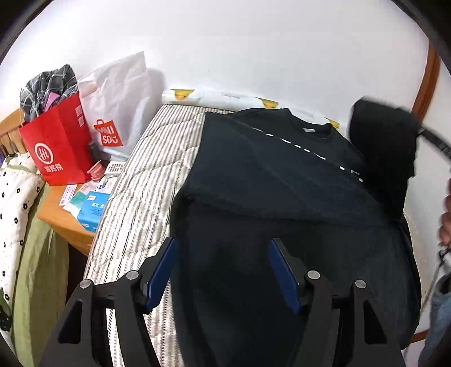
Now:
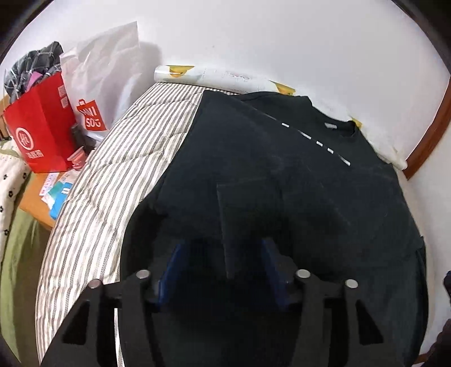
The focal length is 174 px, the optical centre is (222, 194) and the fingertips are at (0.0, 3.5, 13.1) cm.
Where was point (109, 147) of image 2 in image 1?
[140, 158]
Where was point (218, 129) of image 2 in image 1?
[221, 143]
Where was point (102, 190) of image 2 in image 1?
[141, 190]
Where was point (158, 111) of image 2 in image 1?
[172, 130]
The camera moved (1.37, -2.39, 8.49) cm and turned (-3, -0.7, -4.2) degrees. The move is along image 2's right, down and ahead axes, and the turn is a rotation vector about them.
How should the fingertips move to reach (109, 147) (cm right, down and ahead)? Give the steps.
Match in image 1: (140, 158)
Lens distortion: too large to triangulate
Estimated depth ≈ 18.7 cm
Right of the camera ≈ -14.8 cm
Down from the camera ≈ -6.1 cm
Offset = (right, down, depth) − fingertips = (-14.8, -6.1, 18.7) − (0.0, 3.5, 13.1) = (-14.8, -9.6, 5.6) cm
Between the fingers? no
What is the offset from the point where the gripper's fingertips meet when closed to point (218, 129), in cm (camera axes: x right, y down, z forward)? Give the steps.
Match in image 1: (221, 143)
Lens distortion: small
Corrected for the turn = (221, 143) rotated by (3, 0.7, 4.2) degrees = (227, 133)
Parallax in x = 227 − 218 = 9 px, too small to triangulate
Estimated depth ≈ 20.7 cm
Right of the camera ≈ -0.4 cm
Down from the camera ≈ -8.0 cm
Offset = (right, down, depth) − fingertips = (-0.4, -8.0, 20.7) − (0.0, 3.5, 13.1) = (-0.4, -11.5, 7.6) cm
Between the fingers? no
